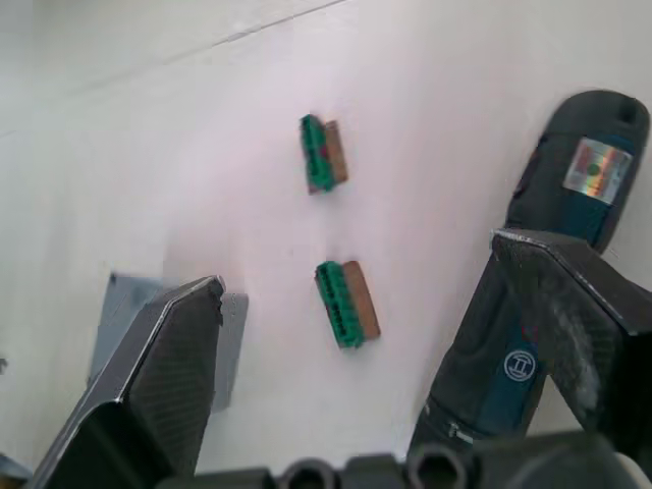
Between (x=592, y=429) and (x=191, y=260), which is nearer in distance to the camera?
(x=592, y=429)

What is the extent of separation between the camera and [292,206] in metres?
0.239

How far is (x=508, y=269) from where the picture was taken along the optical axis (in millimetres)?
94

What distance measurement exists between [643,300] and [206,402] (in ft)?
0.264

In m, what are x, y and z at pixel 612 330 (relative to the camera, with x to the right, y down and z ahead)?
(0.044, 0.014, 0.060)

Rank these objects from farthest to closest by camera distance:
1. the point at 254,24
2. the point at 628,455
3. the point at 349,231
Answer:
the point at 254,24
the point at 349,231
the point at 628,455

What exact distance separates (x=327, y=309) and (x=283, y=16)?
0.675ft

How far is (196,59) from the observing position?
312 mm

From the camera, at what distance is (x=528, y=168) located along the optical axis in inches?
6.91

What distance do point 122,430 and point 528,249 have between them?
0.083 m

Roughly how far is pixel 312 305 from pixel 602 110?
0.527ft

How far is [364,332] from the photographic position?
0.202m

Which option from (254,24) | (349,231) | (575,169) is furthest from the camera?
(254,24)

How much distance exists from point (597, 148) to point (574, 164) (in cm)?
1.0

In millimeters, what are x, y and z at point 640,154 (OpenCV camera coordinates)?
(125, -34, 155)

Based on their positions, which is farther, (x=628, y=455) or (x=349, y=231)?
(x=349, y=231)

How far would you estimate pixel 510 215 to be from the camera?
6.77 inches

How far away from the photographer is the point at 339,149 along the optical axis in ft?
0.755

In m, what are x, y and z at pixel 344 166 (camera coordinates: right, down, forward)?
(0.011, -0.043, 0.227)

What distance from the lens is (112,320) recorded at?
0.785ft

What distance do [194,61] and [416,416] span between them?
295mm

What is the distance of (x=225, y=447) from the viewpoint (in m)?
0.229

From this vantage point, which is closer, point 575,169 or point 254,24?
point 575,169
